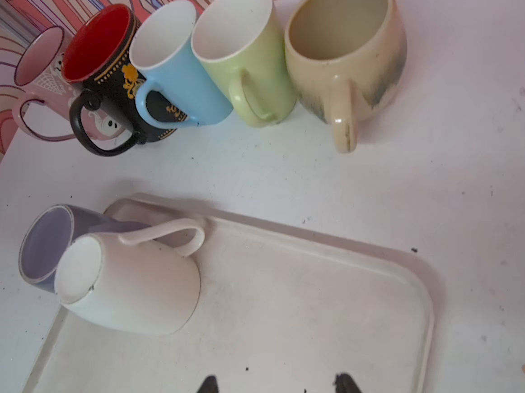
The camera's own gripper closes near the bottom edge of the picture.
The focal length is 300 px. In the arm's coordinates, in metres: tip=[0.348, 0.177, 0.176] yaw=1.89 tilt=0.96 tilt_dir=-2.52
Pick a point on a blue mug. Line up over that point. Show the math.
Blue mug: at (182, 70)
Where the gripper would land: (350, 377)
Error right in the image: about -0.119 m
Error up in the image: about 0.255 m
Image right, in the arm's axes = (cos(yaw), sin(yaw)) = (cos(1.89), sin(1.89)) = (-0.314, 0.949)
Image up, in the arm's axes = (-sin(yaw), cos(yaw)) = (-0.949, -0.314)
Move = error right * image right + error up * image up = -0.119 * (-0.314, 0.949) + 0.255 * (-0.949, -0.314) = (-0.205, -0.193) m
Goal = tip + move = (0.348, 0.177) + (-0.205, -0.193) = (0.143, -0.016) m
Length of the move = sqrt((-0.205)^2 + (-0.193)^2) = 0.282 m
Lined up already (within 0.02 m)? 0.282 >= 0.02, so no
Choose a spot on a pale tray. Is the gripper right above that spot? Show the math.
Pale tray: at (308, 311)
Where the gripper would land: (350, 377)
Error right in the image: about -0.029 m
Error up in the image: about 0.047 m
Image right, in the arm's axes = (cos(yaw), sin(yaw)) = (cos(1.89), sin(1.89)) = (-0.314, 0.949)
Image up, in the arm's axes = (-sin(yaw), cos(yaw)) = (-0.949, -0.314)
Move = error right * image right + error up * image up = -0.029 * (-0.314, 0.949) + 0.047 * (-0.949, -0.314) = (-0.035, -0.042) m
Goal = tip + move = (0.348, 0.177) + (-0.035, -0.042) = (0.313, 0.135) m
Length of the move = sqrt((-0.035)^2 + (-0.042)^2) = 0.055 m
Lined up (within 0.02 m)? 0.055 >= 0.02, so no
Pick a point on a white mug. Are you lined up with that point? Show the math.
White mug: at (128, 282)
Where the gripper would land: (350, 377)
Error right in the image: about -0.152 m
Error up in the image: about 0.064 m
Image right, in the arm's axes = (cos(yaw), sin(yaw)) = (cos(1.89), sin(1.89)) = (-0.314, 0.949)
Image up, in the arm's axes = (-sin(yaw), cos(yaw)) = (-0.949, -0.314)
Move = error right * image right + error up * image up = -0.152 * (-0.314, 0.949) + 0.064 * (-0.949, -0.314) = (-0.013, -0.164) m
Goal = tip + move = (0.348, 0.177) + (-0.013, -0.164) = (0.335, 0.013) m
Length of the move = sqrt((-0.013)^2 + (-0.164)^2) = 0.165 m
Lined up (within 0.02 m)? 0.165 >= 0.02, so no
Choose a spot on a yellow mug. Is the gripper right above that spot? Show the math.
Yellow mug: at (335, 25)
Where the gripper would land: (350, 377)
Error right in the image: about 0.028 m (measured in the arm's xy plane; from this camera angle, the point appears left of the landing spot)
Error up in the image: about 0.272 m
Image right, in the arm's axes = (cos(yaw), sin(yaw)) = (cos(1.89), sin(1.89)) = (-0.314, 0.949)
Image up, in the arm's axes = (-sin(yaw), cos(yaw)) = (-0.949, -0.314)
Move = error right * image right + error up * image up = 0.028 * (-0.314, 0.949) + 0.272 * (-0.949, -0.314) = (-0.267, -0.059) m
Goal = tip + move = (0.348, 0.177) + (-0.267, -0.059) = (0.081, 0.118) m
Length of the move = sqrt((-0.267)^2 + (-0.059)^2) = 0.273 m
Lined up (within 0.02 m)? 0.273 >= 0.02, so no
